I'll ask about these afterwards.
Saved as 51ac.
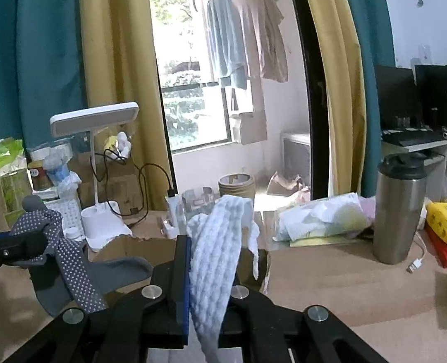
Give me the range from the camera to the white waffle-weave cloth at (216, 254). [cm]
Around 9.5 centimetres.
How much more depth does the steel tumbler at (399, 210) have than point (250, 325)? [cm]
Approximately 24.8 centimetres.
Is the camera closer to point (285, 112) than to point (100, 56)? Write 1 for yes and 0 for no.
0
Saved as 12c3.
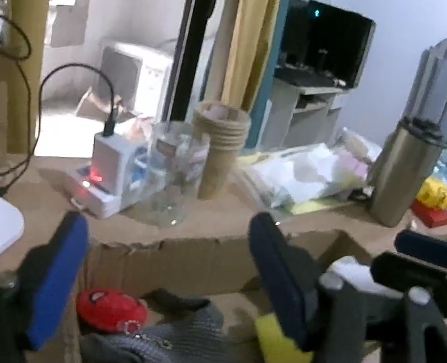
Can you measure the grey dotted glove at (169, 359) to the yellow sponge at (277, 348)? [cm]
Estimated: 8.4 centimetres.
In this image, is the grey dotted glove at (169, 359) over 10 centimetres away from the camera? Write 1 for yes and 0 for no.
1
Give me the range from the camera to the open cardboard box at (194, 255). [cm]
About 24.9 centimetres from the camera.
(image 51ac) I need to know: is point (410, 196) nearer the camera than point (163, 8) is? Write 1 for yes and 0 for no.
1
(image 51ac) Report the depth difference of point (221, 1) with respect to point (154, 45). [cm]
Roughly 79.5 centimetres.
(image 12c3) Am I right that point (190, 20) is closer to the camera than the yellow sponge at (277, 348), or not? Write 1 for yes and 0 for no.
0
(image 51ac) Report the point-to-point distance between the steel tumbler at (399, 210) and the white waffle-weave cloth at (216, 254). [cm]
The distance is about 35.0 centimetres.
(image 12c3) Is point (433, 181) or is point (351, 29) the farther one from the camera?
That's point (351, 29).
